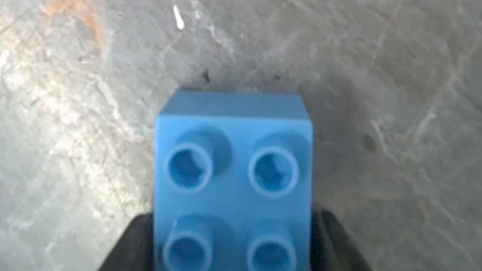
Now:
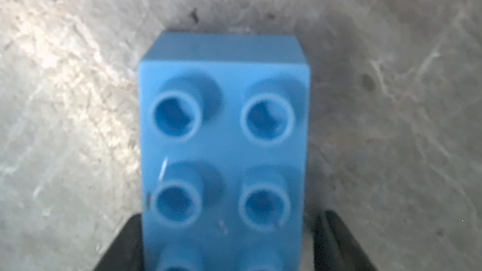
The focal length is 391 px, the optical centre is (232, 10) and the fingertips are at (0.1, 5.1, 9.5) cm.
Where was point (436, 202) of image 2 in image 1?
[443, 268]
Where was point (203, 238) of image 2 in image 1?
out of view
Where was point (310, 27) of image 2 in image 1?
[313, 88]
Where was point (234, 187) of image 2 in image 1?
[242, 240]
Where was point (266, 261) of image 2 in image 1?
out of view
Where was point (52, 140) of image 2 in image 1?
[68, 195]
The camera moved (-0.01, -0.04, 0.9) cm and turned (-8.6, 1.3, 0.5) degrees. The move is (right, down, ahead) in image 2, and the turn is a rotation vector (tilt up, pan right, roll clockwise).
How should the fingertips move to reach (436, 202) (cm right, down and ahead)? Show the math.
Match in image 1: (443, 268)
Lens distortion: small
With the camera's turn undone = (443, 268) rotated by (8.6, -1.3, -0.5) degrees = (417, 187)
Parallax in x = 417 - 436 = -19 px
Pixels from centre = 417 - 232 = 185 px
Depth = (focal length * move right - pixels from centre * move ahead) / parallax = (391 * (-0.01) - 185 * 0.9) / (-19) = (-3.91 - 166.5) / (-19) = -170.41 / (-19) = 9.0 cm
Right of the camera ~ 4.7 cm
Down from the camera ~ 4.1 cm
From the fingertips = (right, down, depth) - fingertips = (4.7, 4.1, 9.0) - (0.1, 5.1, 9.5) = (4.6, -1.0, -0.5) cm
Would the fingertips close on that exact spot? maybe
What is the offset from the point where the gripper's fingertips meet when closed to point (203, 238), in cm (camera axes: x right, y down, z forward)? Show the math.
Match in image 1: out of view, so can't triangulate
Estimated depth ~ 7.8 cm
Right of the camera ~ -0.6 cm
Down from the camera ~ 4.2 cm
From the fingertips = (right, down, depth) - fingertips = (-0.6, 4.2, 7.8) - (0.1, 5.1, 9.5) = (-0.7, -0.9, -1.7) cm
Would the fingertips close on that exact spot? maybe
